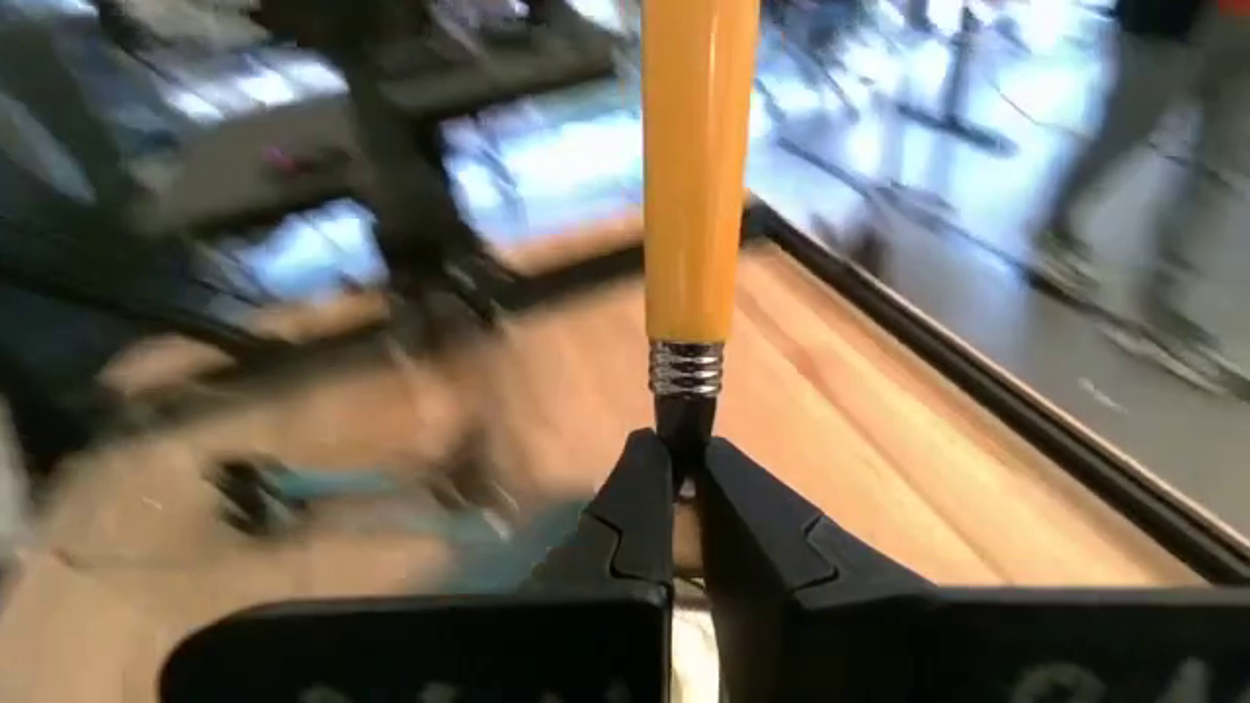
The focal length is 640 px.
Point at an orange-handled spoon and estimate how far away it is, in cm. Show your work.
Pixel: (700, 159)
Endpoints: (645, 227), (739, 227)
Apparent span = 739 − 645 = 94 px
Real span ≈ 1.4 cm
Distance = focal length × real span ÷ apparent span = 640 × 1.4 ÷ 94 = 9.5 cm
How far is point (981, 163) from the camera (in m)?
2.736
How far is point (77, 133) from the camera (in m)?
1.502
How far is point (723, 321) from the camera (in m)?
0.100
